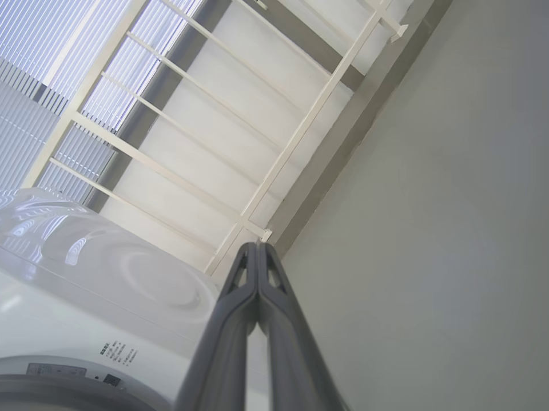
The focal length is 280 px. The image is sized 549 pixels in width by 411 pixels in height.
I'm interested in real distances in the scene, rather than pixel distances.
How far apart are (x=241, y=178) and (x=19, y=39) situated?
1090 mm

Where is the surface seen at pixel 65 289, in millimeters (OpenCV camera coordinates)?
(-304, 123, 380)

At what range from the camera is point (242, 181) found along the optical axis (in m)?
1.27

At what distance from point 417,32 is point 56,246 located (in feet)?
4.69

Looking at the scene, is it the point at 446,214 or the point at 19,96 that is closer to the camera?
the point at 446,214

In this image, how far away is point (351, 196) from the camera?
1034 mm

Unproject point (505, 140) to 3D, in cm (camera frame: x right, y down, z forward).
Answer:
(48.7, -13.7, 61.9)

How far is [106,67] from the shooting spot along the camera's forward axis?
1042mm

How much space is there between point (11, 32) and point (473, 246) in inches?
67.35

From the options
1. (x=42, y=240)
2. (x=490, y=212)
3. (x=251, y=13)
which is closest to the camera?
(x=42, y=240)

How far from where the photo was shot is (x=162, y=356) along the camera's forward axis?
38.8cm

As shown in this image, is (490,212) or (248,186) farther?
(248,186)

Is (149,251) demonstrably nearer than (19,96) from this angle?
Yes

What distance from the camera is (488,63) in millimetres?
796

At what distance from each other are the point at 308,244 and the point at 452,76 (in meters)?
0.73

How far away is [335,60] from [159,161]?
2.954 ft

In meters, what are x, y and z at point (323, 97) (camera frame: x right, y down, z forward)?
(0.222, -0.483, 1.281)

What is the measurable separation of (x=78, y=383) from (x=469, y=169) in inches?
32.47

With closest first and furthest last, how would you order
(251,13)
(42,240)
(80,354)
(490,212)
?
1. (80,354)
2. (42,240)
3. (490,212)
4. (251,13)

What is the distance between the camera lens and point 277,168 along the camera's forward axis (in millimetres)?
1249

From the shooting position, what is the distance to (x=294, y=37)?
122.2cm

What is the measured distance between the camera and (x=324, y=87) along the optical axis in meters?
1.28

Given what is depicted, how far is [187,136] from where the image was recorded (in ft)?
3.90
